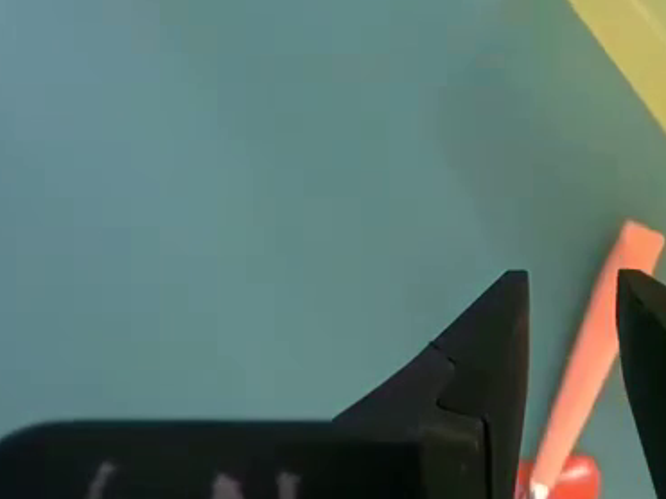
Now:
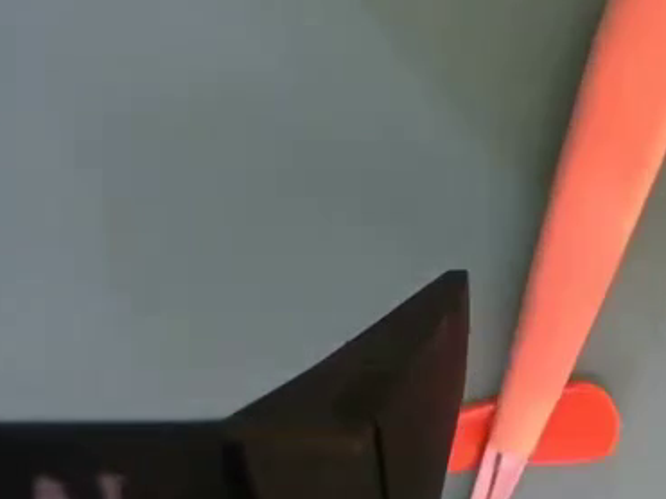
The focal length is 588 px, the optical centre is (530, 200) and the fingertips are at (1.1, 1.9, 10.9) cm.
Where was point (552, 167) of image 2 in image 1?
[574, 334]
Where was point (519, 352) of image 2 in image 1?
[548, 431]
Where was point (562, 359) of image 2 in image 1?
[571, 431]
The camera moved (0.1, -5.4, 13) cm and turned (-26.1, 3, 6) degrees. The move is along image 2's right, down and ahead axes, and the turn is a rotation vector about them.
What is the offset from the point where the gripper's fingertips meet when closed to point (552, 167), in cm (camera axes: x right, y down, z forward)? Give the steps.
Match in image 1: (574, 334)
Lens distortion: small
Corrected for the turn = (574, 334) rotated by (26.1, -3, -6) degrees = (542, 58)
Shift in y = 58 - 167 = -109 px
Pixels from centre = 58 - 200 = -142 px
Depth = (focal length * move down - pixels from centre * move ahead) / shift = (588 * (-5.4) - (-142) * 13) / (-109) = (-3175.2 - (-1846)) / (-109) = -1329.2 / (-109) = 12.2 cm
Right of the camera = (x - centre x) * depth / focal length = (552 - 530) * 12.2 / 588 = 0.5 cm
Down from the camera = (y - centre y) * depth / focal length = (167 - 200) * 12.2 / 588 = -0.7 cm
From the fingertips = (right, down, depth) - fingertips = (0.5, -0.7, 12.2) - (1.1, 1.9, 10.9) = (-0.6, -2.6, 1.3) cm
Between the fingers? no
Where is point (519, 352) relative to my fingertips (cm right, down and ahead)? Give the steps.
Match in image 1: (548, 431)
Lens distortion: small
Corrected for the turn = (548, 431) rotated by (26.1, -3, -6) degrees = (525, 151)
Shift in y = 151 - 352 = -201 px
Pixels from centre = 151 - 200 = -49 px
Depth = (focal length * move down - pixels from centre * move ahead) / shift = (588 * (-5.4) - (-49) * 13) / (-201) = (-3175.2 - (-637)) / (-201) = -2538.2 / (-201) = 12.6 cm
Right of the camera = (x - centre x) * depth / focal length = (519 - 530) * 12.6 / 588 = -0.2 cm
Down from the camera = (y - centre y) * depth / focal length = (352 - 200) * 12.6 / 588 = 3.3 cm
From the fingertips = (right, down, depth) - fingertips = (-0.2, 3.3, 12.6) - (1.1, 1.9, 10.9) = (-1.3, 1.4, 1.7) cm
Between the fingers? no
